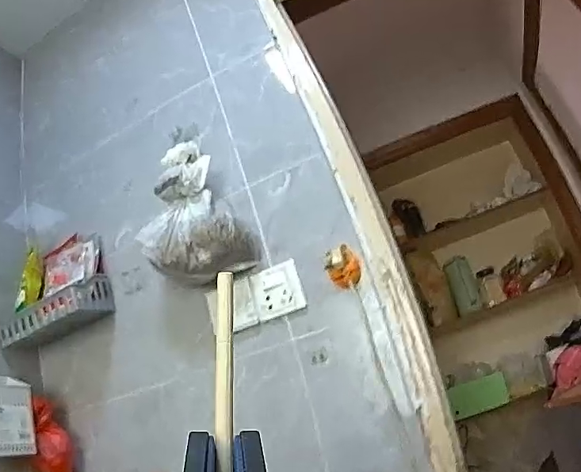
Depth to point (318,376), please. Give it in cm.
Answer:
75.9cm.
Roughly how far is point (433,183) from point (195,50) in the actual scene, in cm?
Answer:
145.6cm.
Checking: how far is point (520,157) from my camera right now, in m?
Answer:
2.092m.
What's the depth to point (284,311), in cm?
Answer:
80.5cm.
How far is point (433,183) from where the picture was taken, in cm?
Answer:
222.3cm.
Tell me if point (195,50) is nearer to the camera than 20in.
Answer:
No.
